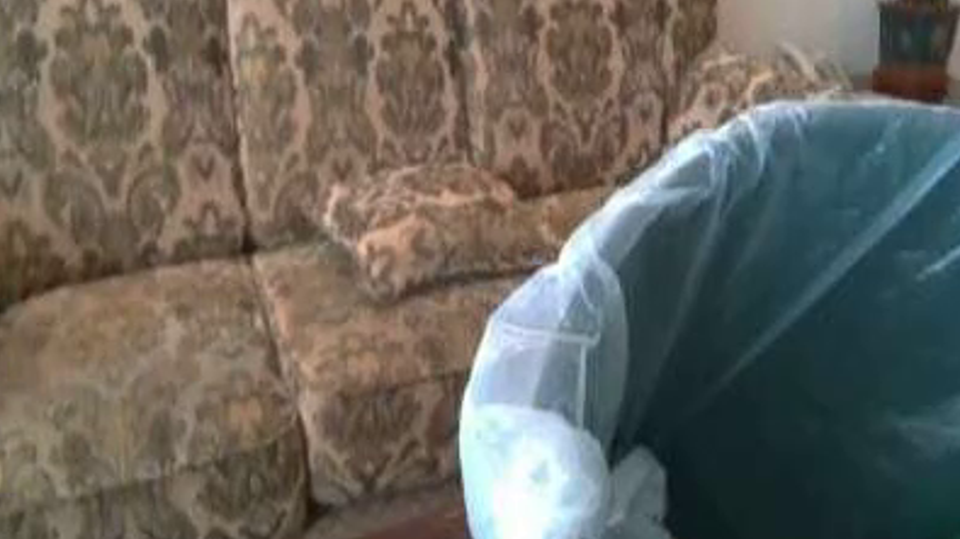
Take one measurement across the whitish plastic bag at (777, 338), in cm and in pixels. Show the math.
Actual span ~ 15.9 cm
Edge pixels: (639, 180), (951, 537)
Span in pixels = sqrt((951 - 639)**2 + (537 - 180)**2) = 474 px
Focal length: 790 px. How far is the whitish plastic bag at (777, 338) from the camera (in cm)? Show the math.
Distance from the camera = focal length * actual span / span in pixels = 790 * 15.9 / 474 = 26.5 cm
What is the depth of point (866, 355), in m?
0.279
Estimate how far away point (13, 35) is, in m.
1.521
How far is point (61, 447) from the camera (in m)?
1.147
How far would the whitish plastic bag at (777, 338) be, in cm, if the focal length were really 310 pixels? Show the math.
Distance from the camera = focal length * actual span / span in pixels = 310 * 15.9 / 474 = 10.4 cm
